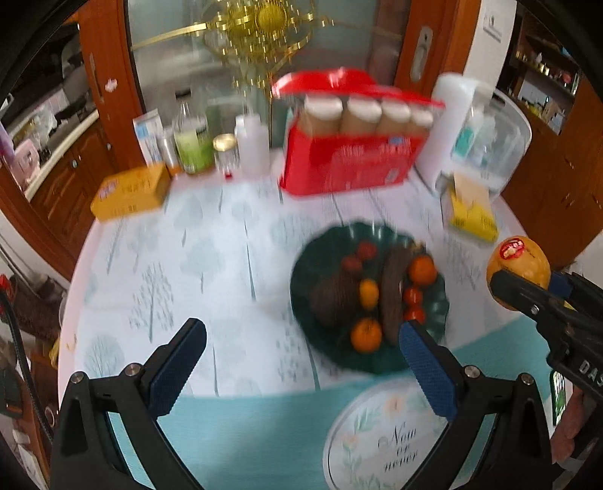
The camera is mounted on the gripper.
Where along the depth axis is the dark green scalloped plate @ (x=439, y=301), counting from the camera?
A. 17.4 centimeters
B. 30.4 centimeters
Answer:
B.
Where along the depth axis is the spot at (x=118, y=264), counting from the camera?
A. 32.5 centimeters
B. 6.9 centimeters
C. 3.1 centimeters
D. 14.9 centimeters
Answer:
A.
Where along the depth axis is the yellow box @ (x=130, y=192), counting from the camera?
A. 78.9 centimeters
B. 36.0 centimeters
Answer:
B.
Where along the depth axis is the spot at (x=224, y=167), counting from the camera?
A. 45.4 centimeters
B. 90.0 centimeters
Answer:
A.
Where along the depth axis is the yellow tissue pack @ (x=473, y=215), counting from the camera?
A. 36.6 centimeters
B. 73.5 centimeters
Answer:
A.
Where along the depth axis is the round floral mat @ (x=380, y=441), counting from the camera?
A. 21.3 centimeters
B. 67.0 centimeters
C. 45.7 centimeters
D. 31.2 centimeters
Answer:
A.
